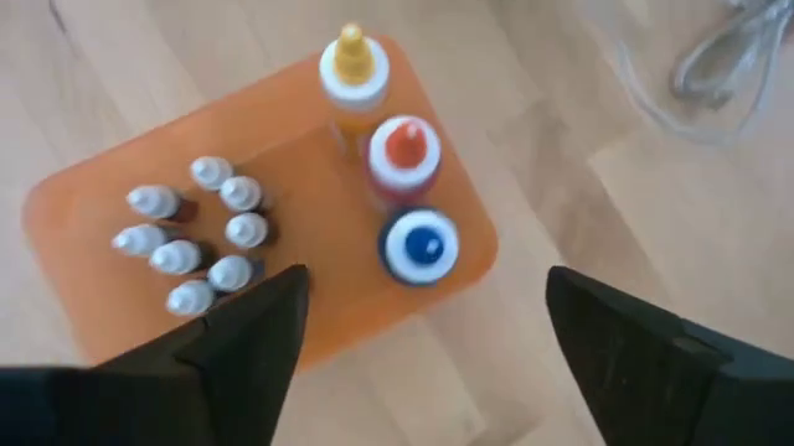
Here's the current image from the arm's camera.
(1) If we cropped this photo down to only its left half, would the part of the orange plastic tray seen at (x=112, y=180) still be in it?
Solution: yes
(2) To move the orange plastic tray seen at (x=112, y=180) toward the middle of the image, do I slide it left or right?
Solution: right
